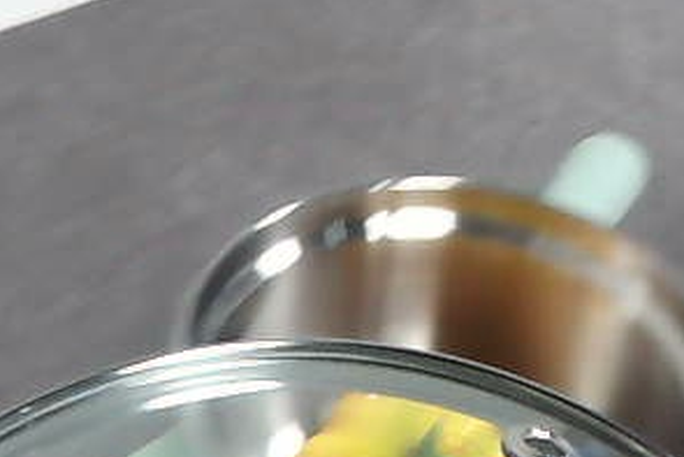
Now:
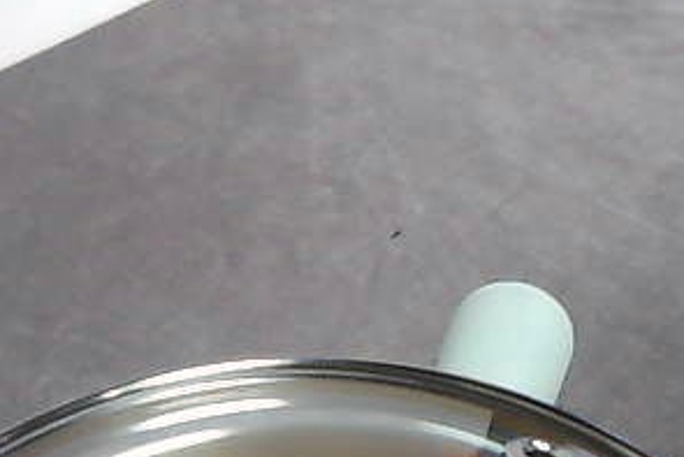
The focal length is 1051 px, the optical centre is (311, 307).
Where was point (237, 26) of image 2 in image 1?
out of view
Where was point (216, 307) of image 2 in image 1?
[388, 154]
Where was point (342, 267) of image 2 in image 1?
[486, 141]
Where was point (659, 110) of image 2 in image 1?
out of view
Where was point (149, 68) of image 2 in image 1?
out of view
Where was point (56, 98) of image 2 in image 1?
out of view
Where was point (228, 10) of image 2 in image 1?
out of view
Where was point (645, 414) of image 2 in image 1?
out of view
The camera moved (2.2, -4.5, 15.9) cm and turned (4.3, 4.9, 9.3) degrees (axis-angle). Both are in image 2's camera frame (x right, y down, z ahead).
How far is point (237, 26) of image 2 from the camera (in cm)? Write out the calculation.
In image 1: out of view, so can't triangulate
Depth by eye: about 68.1 cm
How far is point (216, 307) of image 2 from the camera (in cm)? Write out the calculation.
In image 1: (388, 154)
Lens distortion: small
With the camera's turn undone = (388, 154) rotated by (-4.3, -4.9, -9.3) degrees = (279, 231)
Parallax in y = 231 - 307 = -76 px
Pixels from centre = 231 - 307 = -76 px
Depth = (focal length * move down - pixels from centre * move ahead) / parallax = (1051 * (-4.5) - (-76) * 15.9) / (-76) = (-4729.5 - (-1208.4)) / (-76) = -3521.1 / (-76) = 46.3 cm
